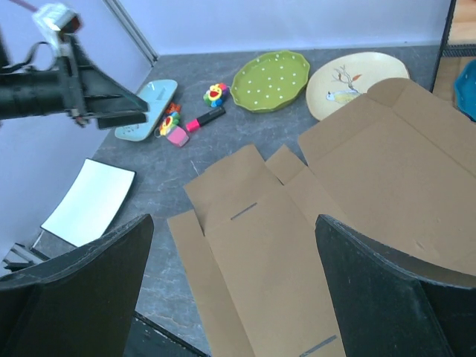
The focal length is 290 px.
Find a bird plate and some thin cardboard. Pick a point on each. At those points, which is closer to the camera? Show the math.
Bird plate: at (346, 77), depth: about 61.6 cm
Thin cardboard: at (390, 171), depth: about 49.2 cm
Compare the depths: 49.2 < 61.6
Closer to the camera: thin cardboard
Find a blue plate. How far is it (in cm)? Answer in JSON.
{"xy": [465, 83], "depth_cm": 49.2}
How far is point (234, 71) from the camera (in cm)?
79.0
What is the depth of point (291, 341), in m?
0.425
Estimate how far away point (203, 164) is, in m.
0.663
